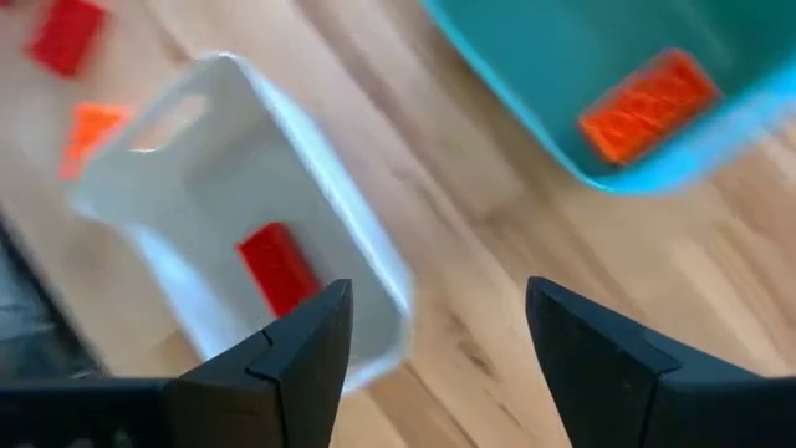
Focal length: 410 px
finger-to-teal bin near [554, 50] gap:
21.6 centimeters
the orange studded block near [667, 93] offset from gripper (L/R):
Right: 14.8 centimeters
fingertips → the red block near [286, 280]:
19.8 centimeters
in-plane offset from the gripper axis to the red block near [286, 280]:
Left: 9.4 centimeters and down: 8.0 centimeters
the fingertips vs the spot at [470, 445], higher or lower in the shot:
Higher
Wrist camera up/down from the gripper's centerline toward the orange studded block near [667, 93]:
Up
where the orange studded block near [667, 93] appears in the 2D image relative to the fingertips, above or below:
Above
